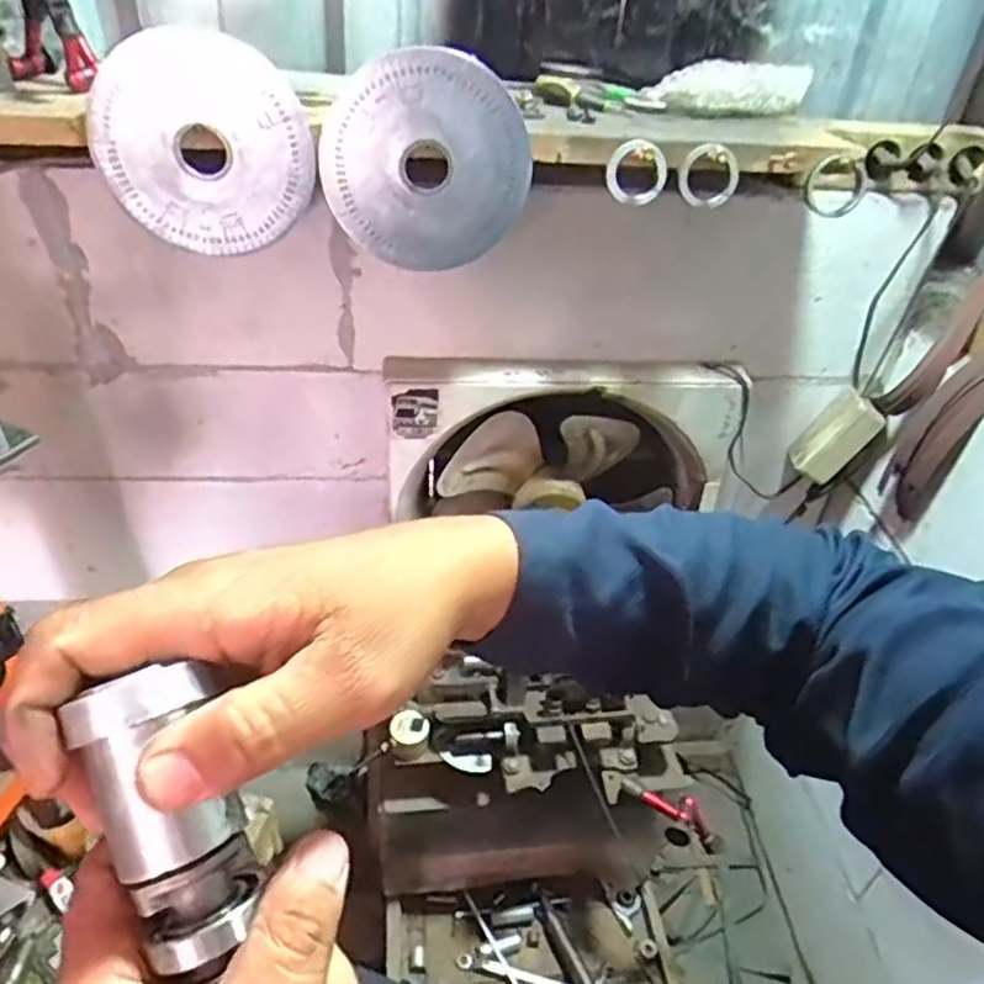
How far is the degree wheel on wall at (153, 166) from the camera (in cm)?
58.9
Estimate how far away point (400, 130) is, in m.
0.598
